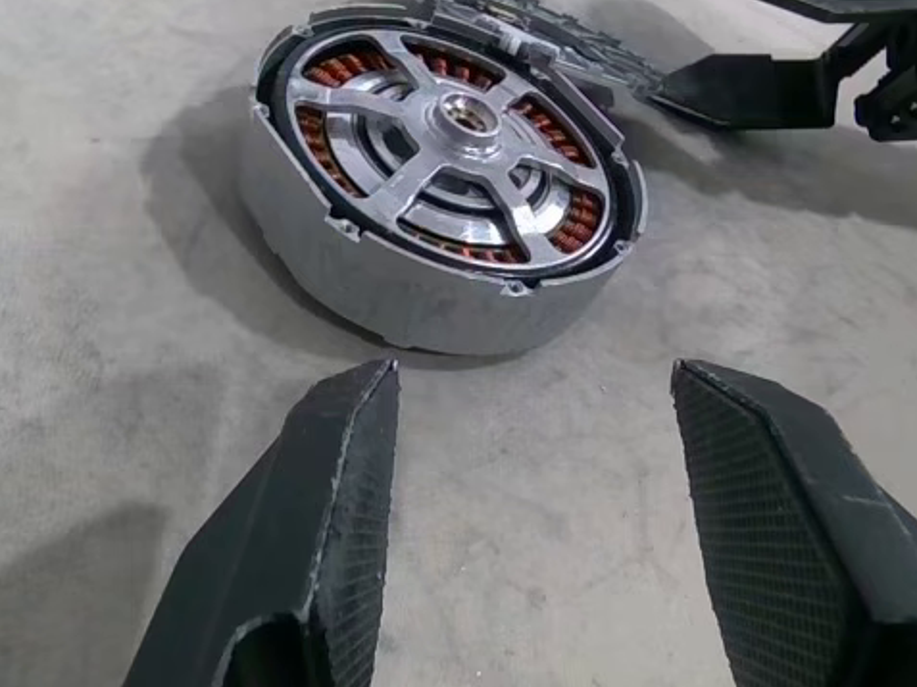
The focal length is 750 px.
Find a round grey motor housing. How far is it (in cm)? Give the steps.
Position in the image: (437, 183)
Opposite edges: (247, 149), (645, 215)
Size in pixels = sqrt((645 - 247)**2 + (215 - 149)**2) = 403 px
Actual size ~ 9.4 cm
Depth = focal length * actual size / size in pixels = 750 * 9.4 / 403 = 17.5 cm
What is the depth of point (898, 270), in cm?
26.1
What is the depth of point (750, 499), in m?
0.079
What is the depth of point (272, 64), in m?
0.171
